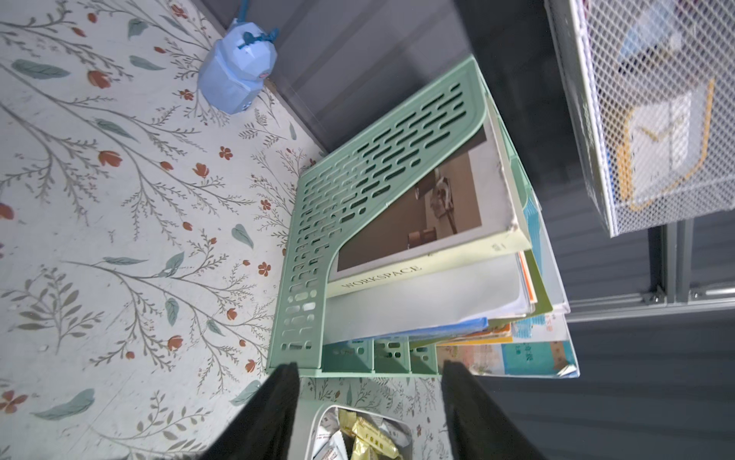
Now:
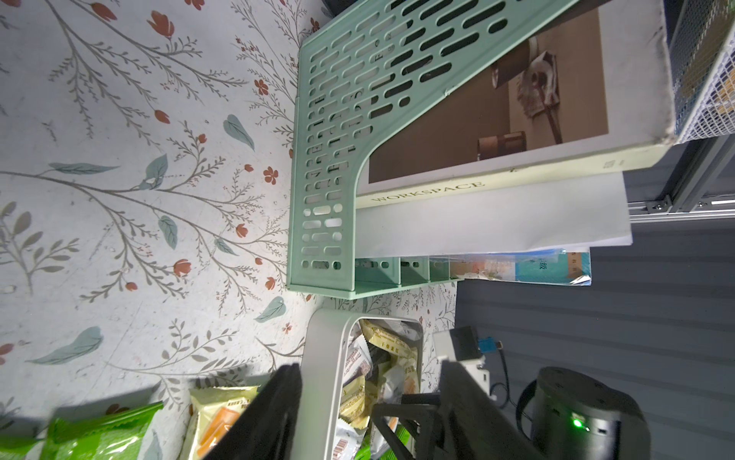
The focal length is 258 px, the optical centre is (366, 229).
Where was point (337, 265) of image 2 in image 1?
[308, 344]
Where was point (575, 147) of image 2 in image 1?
[464, 236]
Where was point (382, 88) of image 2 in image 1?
[349, 202]
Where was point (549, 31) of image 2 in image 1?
[444, 165]
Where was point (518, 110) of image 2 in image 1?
[431, 213]
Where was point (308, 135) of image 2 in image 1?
[298, 237]
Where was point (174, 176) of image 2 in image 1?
[186, 268]
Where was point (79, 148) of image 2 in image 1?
[125, 247]
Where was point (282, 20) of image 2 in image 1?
[287, 161]
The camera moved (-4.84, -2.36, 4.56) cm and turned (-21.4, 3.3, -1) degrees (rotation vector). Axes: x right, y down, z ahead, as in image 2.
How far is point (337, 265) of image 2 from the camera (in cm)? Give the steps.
Match in image 1: (308, 344)
Lens distortion: small, but non-square pixels can throw off triangulation
Depth by eye ≈ 23.6 cm
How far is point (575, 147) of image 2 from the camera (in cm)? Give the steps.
Match in image 1: (464, 236)
Lens distortion: small
Corrected for the turn = (464, 236) rotated by (21.4, -3.3, 1) degrees = (453, 138)
Parallax in x = 453 - 575 = -122 px
Pixels from centre = 453 - 366 = 87 px
Depth = (focal length * move right - pixels from centre * move ahead) / parallax = (258 * (-4.84) - 87 * 4.56) / (-122) = (-1248.72 - 396.72) / (-122) = -1645.44 / (-122) = 13.5 cm
